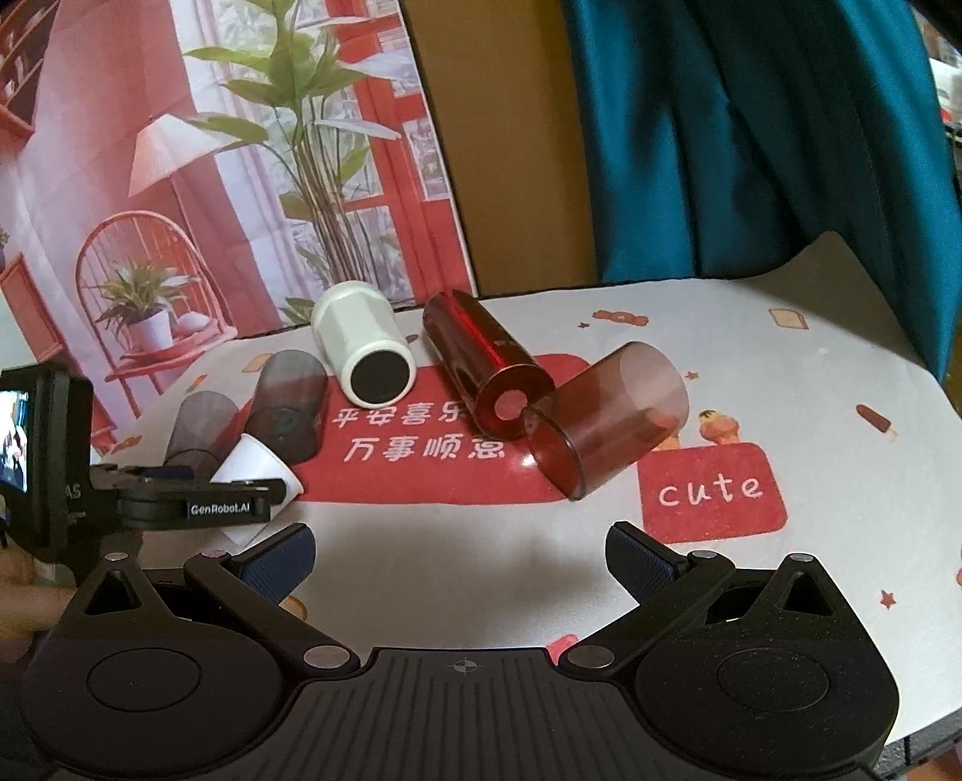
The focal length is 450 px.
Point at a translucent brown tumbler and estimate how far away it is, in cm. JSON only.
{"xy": [612, 413], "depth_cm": 25.1}
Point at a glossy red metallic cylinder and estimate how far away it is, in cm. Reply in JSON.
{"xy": [496, 375], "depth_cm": 30.8}
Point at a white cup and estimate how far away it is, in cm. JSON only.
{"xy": [252, 459], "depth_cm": 29.4}
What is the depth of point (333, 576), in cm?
27.1
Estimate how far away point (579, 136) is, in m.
0.442
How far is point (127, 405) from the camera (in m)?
0.954
